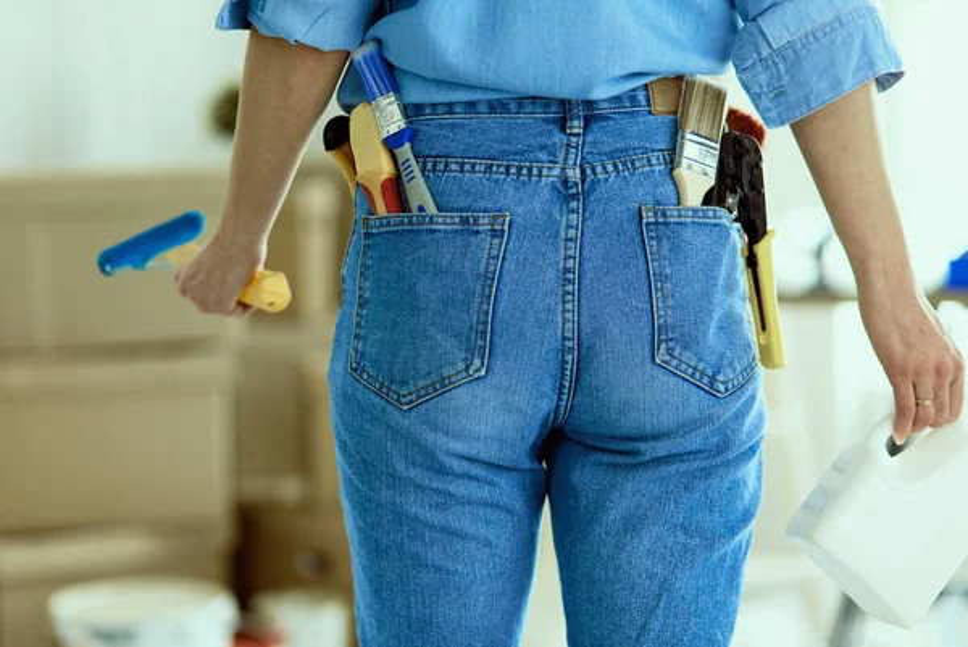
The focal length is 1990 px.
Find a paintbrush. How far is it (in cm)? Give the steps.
Position in the image: (699, 137)
Opposite edges: (691, 205), (705, 79)
Size in the image = √((705 − 691)² + (205 − 79)²) = 127 px
Real size ≈ 9.8 cm
Depth = focal length × real size / size in the image = 1990 × 9.8 / 127 = 153.6 cm
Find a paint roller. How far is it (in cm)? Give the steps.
Position in the image: (181, 252)
Opposite edges: (108, 247), (289, 291)
Size in the image = √((289 − 108)² + (291 − 247)²) = 186 px
Real size ≈ 18.0 cm
Depth = focal length × real size / size in the image = 1990 × 18.0 / 186 = 192.6 cm
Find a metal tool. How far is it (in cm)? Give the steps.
Position in the image: (757, 233)
Opposite edges: (731, 131), (776, 367)
Size in the image = √((776 − 731)² + (367 − 131)²) = 240 px
Real size ≈ 19.3 cm
Depth = focal length × real size / size in the image = 1990 × 19.3 / 240 = 160.0 cm
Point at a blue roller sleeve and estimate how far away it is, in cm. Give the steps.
Position in the image: (150, 244)
Opposite edges: (99, 267), (204, 218)
Size in the image = √((204 − 99)² + (267 − 218)²) = 116 px
Real size ≈ 11.2 cm
Depth = focal length × real size / size in the image = 1990 × 11.2 / 116 = 192.1 cm
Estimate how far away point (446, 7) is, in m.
1.515
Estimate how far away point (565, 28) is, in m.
1.507
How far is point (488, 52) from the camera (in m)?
1.504
